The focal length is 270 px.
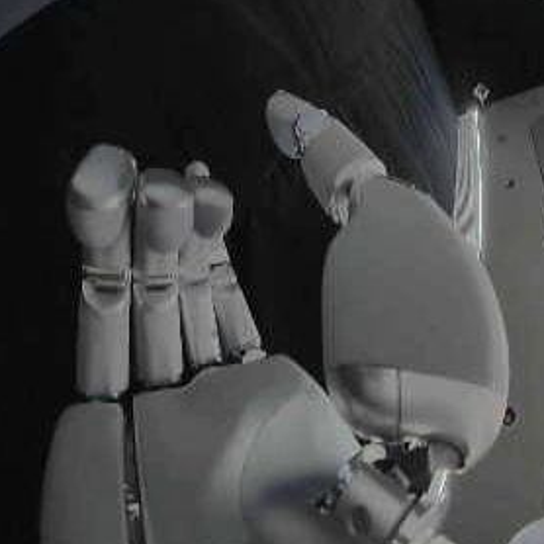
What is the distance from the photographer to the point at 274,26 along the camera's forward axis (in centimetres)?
71.3

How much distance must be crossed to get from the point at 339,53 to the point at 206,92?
713 millimetres

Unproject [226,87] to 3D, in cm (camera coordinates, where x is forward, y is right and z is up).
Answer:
(61.2, -12.2, 38.6)

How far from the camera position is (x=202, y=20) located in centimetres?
55.0

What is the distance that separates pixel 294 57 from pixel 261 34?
14.7 cm

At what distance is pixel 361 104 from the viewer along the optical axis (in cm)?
104.9

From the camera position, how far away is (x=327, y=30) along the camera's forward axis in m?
0.896

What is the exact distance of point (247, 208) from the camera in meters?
0.660

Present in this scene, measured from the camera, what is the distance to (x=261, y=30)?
0.678 m

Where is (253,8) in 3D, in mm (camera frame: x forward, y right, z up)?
(654, -57, 660)

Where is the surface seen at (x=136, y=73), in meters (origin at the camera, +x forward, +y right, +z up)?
(0.459, -0.303, 0.337)

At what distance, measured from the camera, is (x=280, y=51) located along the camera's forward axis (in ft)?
2.401

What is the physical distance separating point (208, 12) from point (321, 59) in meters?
0.499

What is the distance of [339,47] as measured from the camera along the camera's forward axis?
948 mm

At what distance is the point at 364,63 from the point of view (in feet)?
3.566
